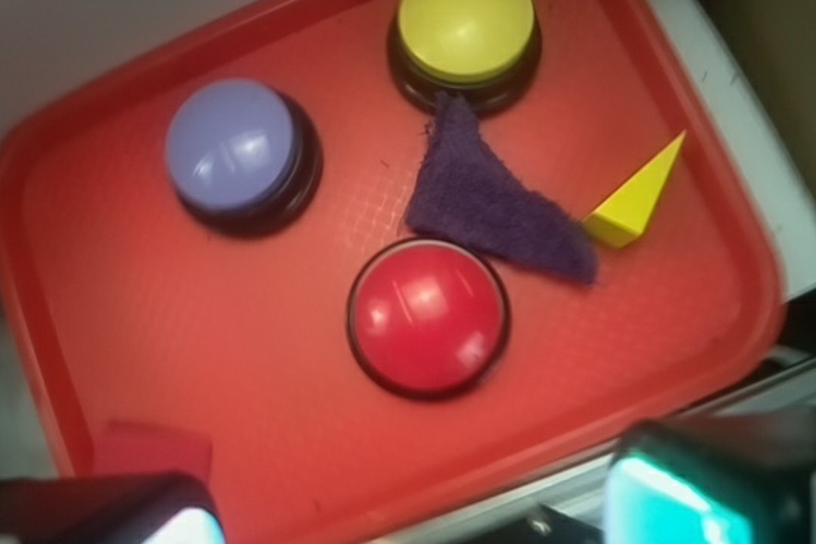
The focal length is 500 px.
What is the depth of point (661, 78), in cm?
27.3
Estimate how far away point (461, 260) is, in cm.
25.4
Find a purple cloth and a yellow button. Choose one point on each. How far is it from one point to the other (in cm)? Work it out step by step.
Purple cloth: pixel (487, 202), depth ≈ 26.6 cm
Yellow button: pixel (464, 20), depth ≈ 25.5 cm
Difference in the image plane ≈ 9.5 cm
Depth difference = 26.6 - 25.5 = 1.1 cm
Total distance = sqrt(difference in the image plane^2 + depth difference^2) = sqrt(9.5^2 + 1.1^2) = 9.6 cm
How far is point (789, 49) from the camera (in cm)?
25.4
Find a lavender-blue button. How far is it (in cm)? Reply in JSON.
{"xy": [234, 145], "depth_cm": 26.0}
